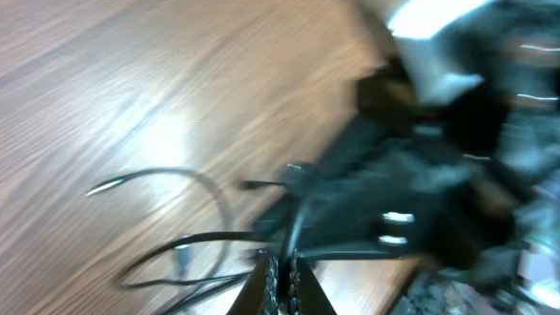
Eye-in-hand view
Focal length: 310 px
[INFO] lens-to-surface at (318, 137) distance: 489 millimetres
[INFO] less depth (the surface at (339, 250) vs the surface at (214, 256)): the surface at (339, 250)
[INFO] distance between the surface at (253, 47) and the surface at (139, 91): 174 millimetres
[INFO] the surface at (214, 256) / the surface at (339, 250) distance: 296 millimetres
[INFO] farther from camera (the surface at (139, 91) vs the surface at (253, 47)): the surface at (253, 47)
